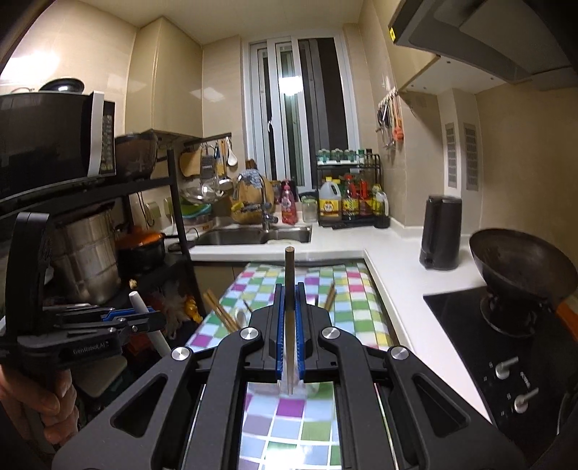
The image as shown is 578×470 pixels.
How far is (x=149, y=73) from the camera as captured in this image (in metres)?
0.76

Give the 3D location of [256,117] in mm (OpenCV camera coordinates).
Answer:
(-237, -871, 1446)

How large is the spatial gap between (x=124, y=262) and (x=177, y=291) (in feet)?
1.31

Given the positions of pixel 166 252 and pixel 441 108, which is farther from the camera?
pixel 166 252

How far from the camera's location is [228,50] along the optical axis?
46.58 inches

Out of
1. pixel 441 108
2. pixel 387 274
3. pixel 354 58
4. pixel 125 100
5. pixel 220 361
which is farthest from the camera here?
pixel 354 58

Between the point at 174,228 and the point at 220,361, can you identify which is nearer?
the point at 220,361

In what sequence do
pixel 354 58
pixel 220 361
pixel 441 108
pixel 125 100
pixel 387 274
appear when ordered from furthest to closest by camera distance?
pixel 354 58
pixel 125 100
pixel 441 108
pixel 387 274
pixel 220 361

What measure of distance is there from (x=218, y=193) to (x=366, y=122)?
42.72 inches

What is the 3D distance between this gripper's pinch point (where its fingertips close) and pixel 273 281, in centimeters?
67.0

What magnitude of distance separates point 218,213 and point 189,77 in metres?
1.02

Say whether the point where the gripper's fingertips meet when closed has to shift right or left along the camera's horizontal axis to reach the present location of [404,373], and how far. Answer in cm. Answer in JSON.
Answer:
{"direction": "right", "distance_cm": 3.6}

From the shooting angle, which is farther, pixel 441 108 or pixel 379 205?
pixel 379 205

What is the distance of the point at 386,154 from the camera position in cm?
111.8

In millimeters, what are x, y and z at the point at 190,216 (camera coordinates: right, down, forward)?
(-631, -132, 1323)

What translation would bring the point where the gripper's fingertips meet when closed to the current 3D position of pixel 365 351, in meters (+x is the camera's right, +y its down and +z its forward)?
(0.026, 0.004, -0.061)

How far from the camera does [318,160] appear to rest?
4.119 feet

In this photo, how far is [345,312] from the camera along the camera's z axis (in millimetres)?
578

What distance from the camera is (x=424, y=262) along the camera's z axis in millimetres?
669

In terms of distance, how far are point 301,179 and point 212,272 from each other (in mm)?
889

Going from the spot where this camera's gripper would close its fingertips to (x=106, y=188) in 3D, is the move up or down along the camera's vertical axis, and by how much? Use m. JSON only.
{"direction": "up", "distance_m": 0.186}

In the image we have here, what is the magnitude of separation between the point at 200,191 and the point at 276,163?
565 mm

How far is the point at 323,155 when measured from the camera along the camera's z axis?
123.6 centimetres

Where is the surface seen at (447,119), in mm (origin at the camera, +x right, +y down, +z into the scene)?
(724, -535, 714)

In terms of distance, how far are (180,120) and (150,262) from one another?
0.88 m

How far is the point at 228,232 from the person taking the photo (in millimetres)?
1423

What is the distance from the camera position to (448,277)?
0.58m
